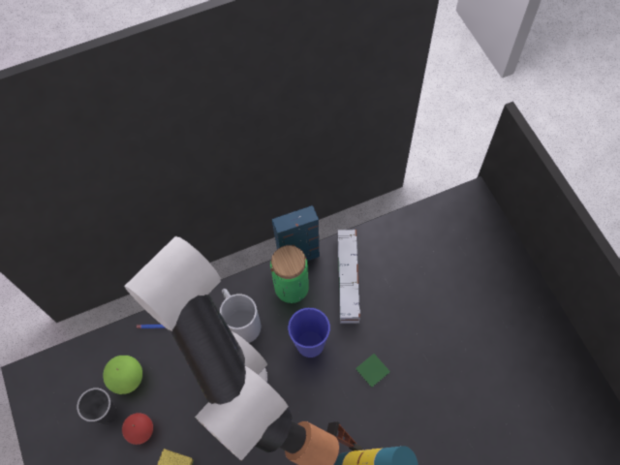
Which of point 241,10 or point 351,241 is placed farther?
point 351,241

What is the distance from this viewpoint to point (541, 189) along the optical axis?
56.17 inches

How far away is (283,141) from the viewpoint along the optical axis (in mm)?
1828

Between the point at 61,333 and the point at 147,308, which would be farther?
the point at 61,333

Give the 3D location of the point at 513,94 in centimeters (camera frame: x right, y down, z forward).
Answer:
(72.6, -49.1, 251.6)

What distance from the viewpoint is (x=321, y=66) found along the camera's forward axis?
162.0 centimetres

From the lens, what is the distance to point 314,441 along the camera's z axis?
1.116m

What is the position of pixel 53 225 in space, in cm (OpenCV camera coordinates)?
(-62.7, -1.8, 173.0)

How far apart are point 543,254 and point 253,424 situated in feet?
2.607

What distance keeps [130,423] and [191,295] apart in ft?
1.621

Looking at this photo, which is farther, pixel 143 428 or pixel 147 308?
pixel 143 428

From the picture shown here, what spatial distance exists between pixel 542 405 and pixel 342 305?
0.457 meters

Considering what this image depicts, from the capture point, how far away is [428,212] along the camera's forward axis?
5.390 ft

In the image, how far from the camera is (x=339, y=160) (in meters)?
2.032

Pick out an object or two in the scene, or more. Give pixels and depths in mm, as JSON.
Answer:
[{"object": "tile", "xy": [372, 370], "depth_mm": 1482}, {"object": "box", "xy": [348, 276], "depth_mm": 1536}]

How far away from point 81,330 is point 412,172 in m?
1.182

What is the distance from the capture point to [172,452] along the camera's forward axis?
55.05 inches

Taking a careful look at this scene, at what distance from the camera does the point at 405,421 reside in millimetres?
1439
